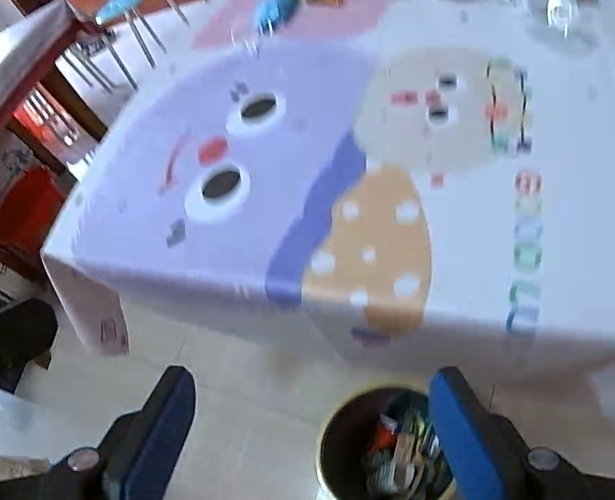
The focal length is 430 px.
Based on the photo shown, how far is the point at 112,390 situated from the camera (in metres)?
1.09

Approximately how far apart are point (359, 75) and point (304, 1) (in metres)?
0.22

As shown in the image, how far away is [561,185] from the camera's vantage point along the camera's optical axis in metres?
0.27

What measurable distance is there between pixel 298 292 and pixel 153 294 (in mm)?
168

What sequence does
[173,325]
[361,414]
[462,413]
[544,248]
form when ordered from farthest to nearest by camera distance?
[173,325] > [361,414] > [544,248] > [462,413]

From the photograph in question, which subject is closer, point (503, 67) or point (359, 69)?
point (503, 67)

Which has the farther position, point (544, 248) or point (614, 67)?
point (614, 67)

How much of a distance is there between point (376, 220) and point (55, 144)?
2162mm

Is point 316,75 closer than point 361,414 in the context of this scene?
Yes

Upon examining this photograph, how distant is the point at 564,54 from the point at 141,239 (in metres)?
0.45

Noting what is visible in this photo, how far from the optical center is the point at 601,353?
0.738 feet

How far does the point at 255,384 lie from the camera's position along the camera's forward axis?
0.97 meters

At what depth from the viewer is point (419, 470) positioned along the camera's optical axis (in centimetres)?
69.1

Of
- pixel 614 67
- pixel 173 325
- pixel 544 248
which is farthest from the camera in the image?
pixel 173 325

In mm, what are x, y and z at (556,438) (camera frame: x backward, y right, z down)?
(-697, 496, 373)

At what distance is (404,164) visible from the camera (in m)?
0.33

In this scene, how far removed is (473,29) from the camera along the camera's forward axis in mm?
392

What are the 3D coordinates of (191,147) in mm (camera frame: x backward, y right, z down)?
(-427, -120, -106)

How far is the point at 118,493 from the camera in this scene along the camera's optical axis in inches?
2.52

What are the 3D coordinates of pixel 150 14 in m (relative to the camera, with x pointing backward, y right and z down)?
(-2.463, -1.057, -1.592)

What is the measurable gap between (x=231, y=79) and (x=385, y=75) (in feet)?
0.61

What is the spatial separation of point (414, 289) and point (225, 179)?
0.20 metres

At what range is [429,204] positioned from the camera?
30.2cm
